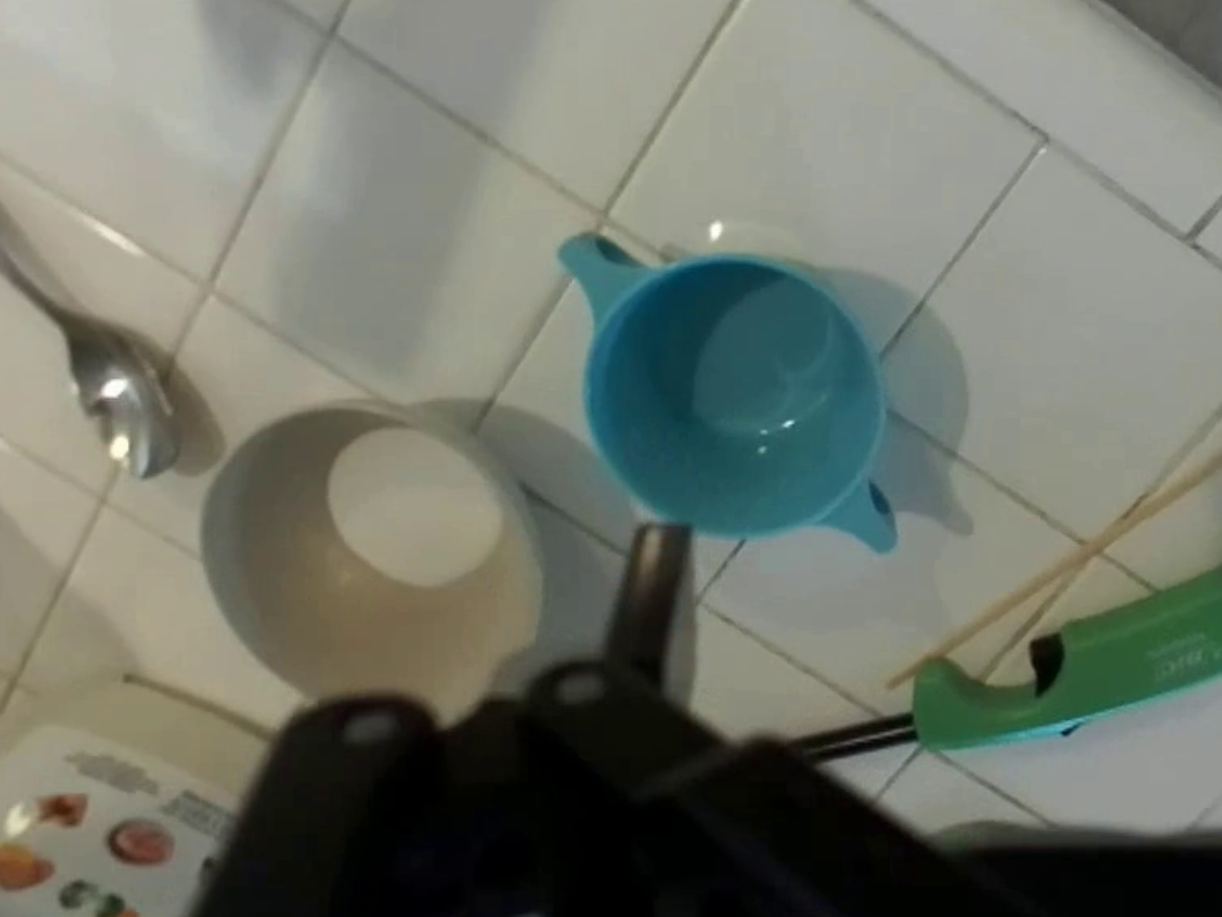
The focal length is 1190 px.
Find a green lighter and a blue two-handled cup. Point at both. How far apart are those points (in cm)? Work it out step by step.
Green lighter: at (1177, 643), depth ~ 44.3 cm
Blue two-handled cup: at (740, 399), depth ~ 44.2 cm
Gap across the image ~ 18.6 cm
Depth gap = 44.3 - 44.2 = 0.1 cm
Straight-line distance = sqrt(gap across the image**2 + depth gap**2) = sqrt(18.6**2 + 0.1**2) = 18.6 cm
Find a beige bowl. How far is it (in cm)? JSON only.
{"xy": [372, 545], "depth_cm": 48.2}
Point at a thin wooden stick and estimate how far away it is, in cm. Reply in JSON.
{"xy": [1092, 548], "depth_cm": 45.6}
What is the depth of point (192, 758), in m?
0.484
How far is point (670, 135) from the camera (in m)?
0.414
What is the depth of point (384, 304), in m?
0.446
